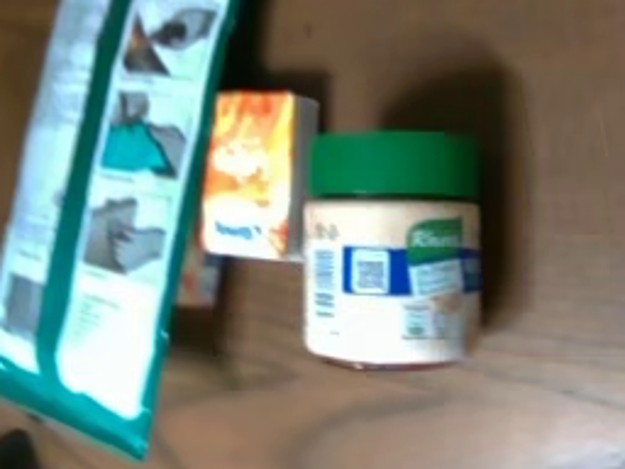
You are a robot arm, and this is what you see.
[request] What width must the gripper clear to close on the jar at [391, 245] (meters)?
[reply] 0.064 m
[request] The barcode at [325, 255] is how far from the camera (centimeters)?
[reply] 28.3 cm
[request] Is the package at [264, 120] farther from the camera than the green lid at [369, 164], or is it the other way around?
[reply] the package
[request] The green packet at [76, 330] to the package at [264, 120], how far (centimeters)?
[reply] 13.9 cm
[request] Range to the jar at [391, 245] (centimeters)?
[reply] 27.3 cm
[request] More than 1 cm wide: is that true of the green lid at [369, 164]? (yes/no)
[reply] yes
